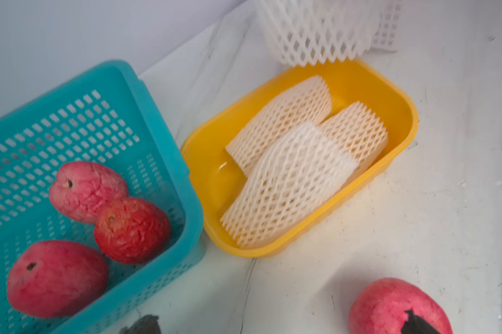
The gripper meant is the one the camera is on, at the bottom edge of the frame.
* **the yellow tray at column 354, row 82 lateral displacement from the fingertips:** Right 9cm
* **the teal basket at column 97, row 120 from fingertips, gripper axes:** Left 24cm, then up 2cm, then forward 26cm
* **EE vertical move in image to aim at the yellow tray at column 354, row 82:** Up
